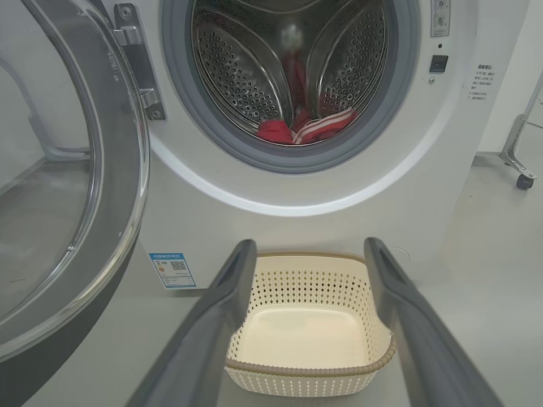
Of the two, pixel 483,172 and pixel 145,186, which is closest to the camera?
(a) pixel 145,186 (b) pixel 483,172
a
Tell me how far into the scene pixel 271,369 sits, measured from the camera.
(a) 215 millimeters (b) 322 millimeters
b
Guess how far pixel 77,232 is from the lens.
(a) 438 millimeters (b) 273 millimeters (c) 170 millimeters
b
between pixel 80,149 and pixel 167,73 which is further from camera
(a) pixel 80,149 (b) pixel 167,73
b
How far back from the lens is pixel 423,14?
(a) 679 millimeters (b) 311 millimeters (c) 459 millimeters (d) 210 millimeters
b
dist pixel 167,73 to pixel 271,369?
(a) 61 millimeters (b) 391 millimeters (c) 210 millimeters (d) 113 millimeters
b
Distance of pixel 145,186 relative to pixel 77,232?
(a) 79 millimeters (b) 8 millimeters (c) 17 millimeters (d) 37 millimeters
a
